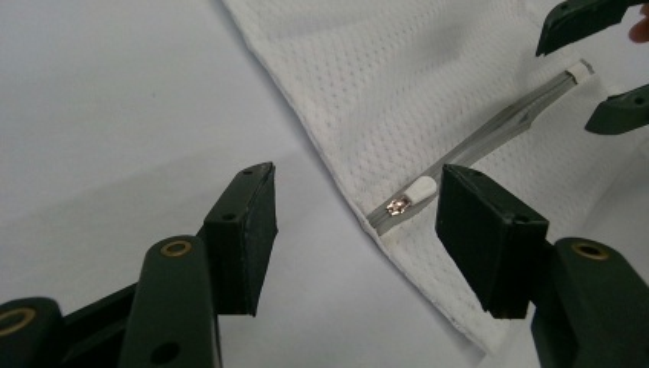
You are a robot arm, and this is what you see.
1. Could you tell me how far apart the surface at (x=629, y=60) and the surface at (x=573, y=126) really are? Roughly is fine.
Around 16 centimetres.
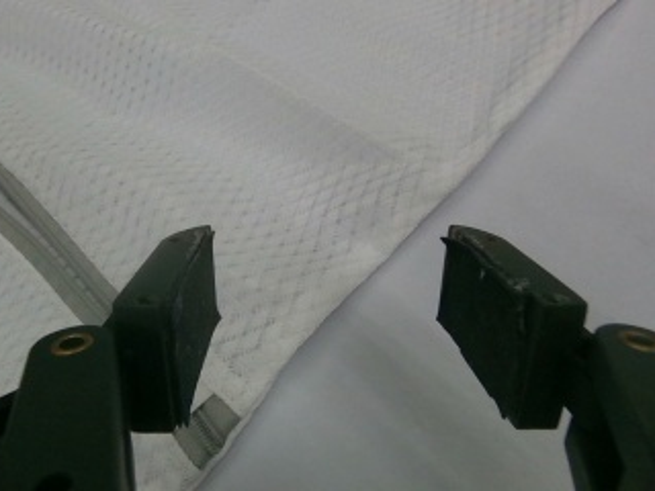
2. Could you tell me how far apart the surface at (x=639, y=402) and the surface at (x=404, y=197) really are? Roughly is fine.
Around 12 centimetres.
